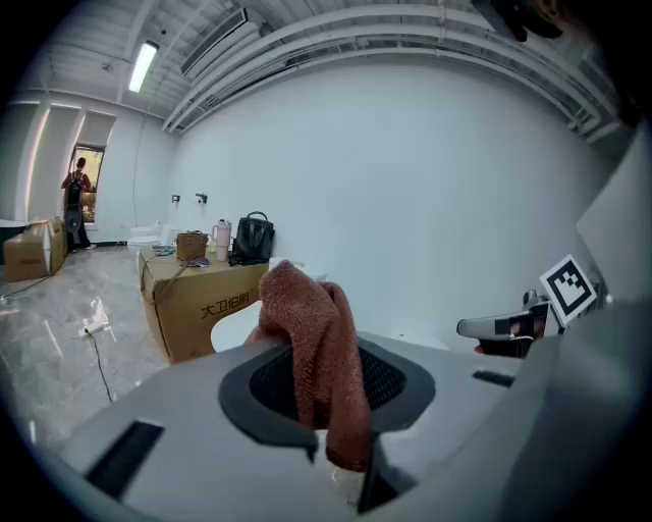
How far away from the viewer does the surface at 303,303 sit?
About 3.3 inches.
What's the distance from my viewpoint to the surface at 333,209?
About 38.2 inches.
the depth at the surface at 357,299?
About 37.6 inches.
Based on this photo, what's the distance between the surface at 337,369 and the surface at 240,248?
About 41.5 inches.
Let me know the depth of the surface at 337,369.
About 2.9 inches.
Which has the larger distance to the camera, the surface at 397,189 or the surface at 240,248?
The surface at 240,248.
